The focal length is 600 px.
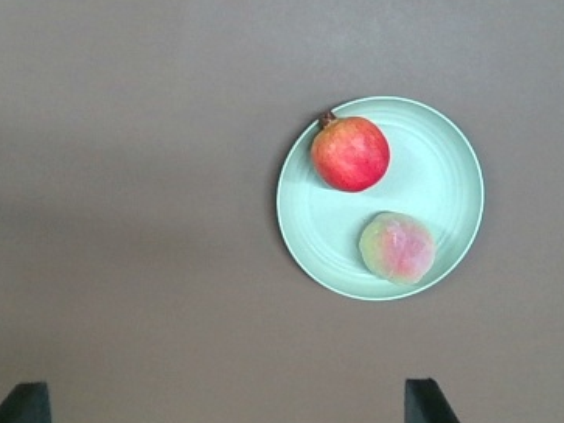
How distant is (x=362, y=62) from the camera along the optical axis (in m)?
0.643

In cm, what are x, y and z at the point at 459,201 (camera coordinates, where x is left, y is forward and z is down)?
(-19.5, 66.8, -1.2)

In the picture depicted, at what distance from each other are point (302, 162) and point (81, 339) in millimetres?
327

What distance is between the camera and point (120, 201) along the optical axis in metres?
0.665

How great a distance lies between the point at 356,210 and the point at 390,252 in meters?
0.070

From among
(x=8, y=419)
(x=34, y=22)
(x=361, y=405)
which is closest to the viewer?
(x=8, y=419)

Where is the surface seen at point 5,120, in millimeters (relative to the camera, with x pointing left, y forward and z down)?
(301, 640, -99)

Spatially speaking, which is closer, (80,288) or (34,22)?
(34,22)

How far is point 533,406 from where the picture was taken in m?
0.737

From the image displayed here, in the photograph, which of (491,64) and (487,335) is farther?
(487,335)

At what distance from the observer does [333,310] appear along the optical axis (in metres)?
0.702

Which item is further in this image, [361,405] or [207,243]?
[361,405]

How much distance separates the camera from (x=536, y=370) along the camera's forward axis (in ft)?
2.386

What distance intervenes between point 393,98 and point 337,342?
0.287 meters

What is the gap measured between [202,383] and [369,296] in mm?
220

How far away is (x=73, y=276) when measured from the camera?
2.235 feet

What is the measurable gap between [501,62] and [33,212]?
0.540 meters

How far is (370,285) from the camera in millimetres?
681

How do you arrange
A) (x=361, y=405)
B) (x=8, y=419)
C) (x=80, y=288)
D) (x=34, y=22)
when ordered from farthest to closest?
(x=361, y=405) > (x=80, y=288) > (x=34, y=22) > (x=8, y=419)

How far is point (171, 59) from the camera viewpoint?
0.634 meters

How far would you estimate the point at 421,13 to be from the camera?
2.079 feet

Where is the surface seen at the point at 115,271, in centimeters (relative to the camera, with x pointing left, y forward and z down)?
(18.8, 68.2, 6.7)

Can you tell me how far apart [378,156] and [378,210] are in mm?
89
